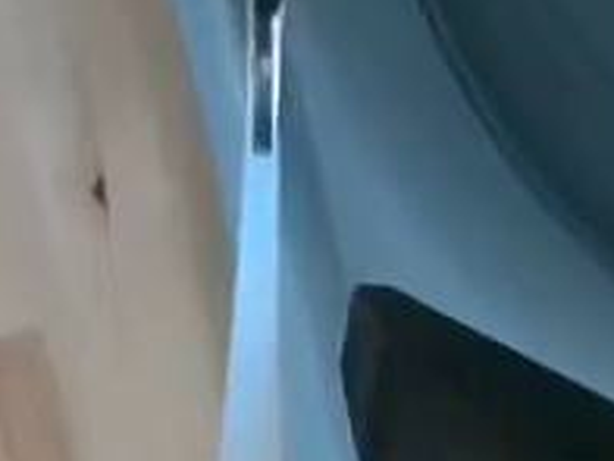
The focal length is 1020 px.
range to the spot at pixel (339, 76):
221 millimetres
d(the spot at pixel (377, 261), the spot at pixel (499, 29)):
53 millimetres
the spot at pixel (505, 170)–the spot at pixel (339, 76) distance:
39 millimetres
